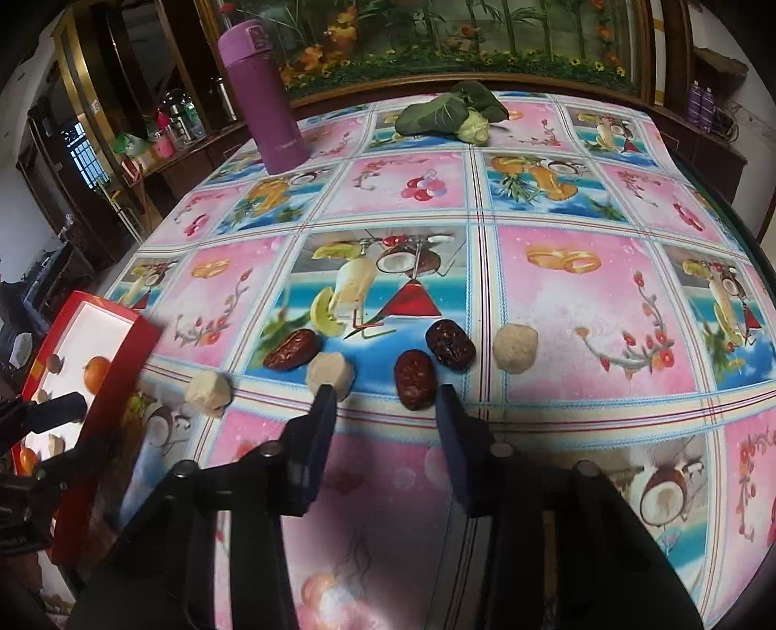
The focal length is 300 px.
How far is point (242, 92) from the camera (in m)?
0.254
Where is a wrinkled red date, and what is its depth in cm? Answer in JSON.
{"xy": [300, 346], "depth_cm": 14.7}
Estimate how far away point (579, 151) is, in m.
0.259
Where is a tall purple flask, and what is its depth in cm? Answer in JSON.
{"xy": [289, 151], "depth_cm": 33.0}
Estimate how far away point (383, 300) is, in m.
0.172
